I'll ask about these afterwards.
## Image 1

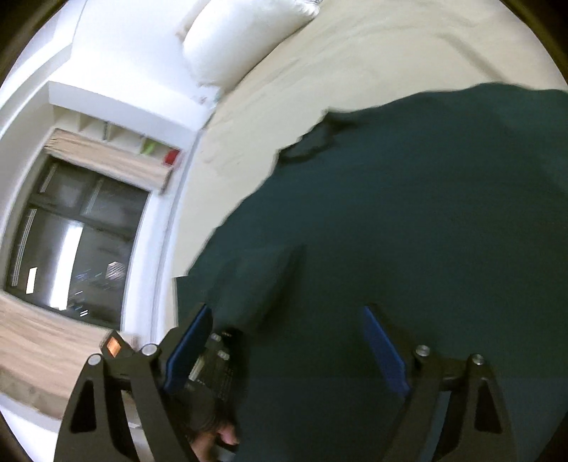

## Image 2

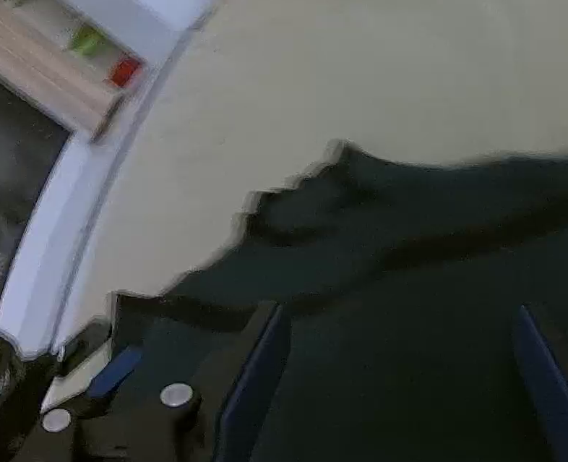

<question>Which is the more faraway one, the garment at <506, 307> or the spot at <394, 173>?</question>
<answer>I think the spot at <394, 173>.</answer>
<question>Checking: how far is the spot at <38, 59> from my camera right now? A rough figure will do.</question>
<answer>Roughly 1.87 m.</answer>
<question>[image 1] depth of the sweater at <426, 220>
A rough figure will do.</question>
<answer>0.11 m or so.</answer>
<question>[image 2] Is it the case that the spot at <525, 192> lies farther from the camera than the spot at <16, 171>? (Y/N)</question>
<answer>N</answer>
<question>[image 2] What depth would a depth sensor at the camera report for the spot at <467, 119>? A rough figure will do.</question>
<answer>Estimated at 0.18 m.</answer>
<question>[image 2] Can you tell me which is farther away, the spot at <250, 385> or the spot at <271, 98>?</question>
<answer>That would be the spot at <271, 98>.</answer>
